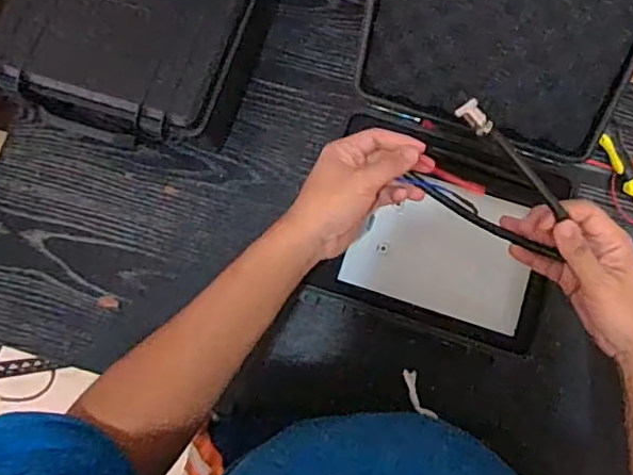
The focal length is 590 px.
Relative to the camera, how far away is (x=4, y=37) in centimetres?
71.1

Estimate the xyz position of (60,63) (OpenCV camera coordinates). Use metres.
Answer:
(-0.300, -0.210, 0.735)

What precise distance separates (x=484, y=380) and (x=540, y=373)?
0.222ft

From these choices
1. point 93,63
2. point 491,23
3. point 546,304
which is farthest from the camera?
point 93,63

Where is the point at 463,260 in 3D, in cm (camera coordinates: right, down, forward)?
(16.9, 2.5, 66.7)

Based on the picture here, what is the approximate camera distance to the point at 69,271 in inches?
30.74

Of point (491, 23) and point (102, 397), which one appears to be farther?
point (491, 23)

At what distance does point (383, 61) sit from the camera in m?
0.631

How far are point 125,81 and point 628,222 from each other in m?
0.647

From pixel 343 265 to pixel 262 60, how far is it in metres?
0.307

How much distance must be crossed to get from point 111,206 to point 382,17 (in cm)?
42.4

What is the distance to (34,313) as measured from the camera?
2.619 ft

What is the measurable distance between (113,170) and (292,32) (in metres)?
0.294

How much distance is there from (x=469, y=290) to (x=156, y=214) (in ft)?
1.322

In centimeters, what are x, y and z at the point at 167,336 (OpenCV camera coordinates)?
(-11.7, 7.7, 51.4)

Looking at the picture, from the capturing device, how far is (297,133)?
78.1 cm

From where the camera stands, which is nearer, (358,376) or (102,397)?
(102,397)

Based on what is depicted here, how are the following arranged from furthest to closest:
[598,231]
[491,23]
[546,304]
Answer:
[546,304], [491,23], [598,231]

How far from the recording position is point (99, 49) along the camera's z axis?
74.0 centimetres

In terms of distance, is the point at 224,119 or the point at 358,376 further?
the point at 224,119

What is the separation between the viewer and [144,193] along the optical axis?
792 mm

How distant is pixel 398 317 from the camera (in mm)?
671

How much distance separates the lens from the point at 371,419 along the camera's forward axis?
539 mm
